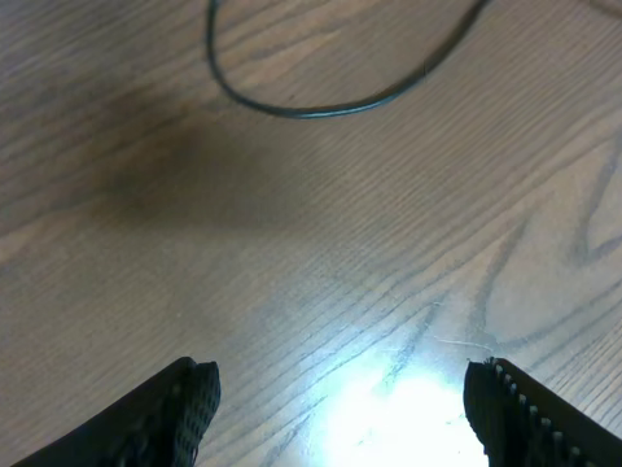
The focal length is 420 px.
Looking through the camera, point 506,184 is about twenty-eight centimetres away.
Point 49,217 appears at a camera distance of twenty-six centimetres.
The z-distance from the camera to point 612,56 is thirty centimetres.
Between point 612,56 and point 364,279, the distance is twenty-five centimetres.
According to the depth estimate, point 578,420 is six centimetres from the camera.
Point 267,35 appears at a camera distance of twenty-eight centimetres.
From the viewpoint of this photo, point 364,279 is twenty-seven centimetres away.
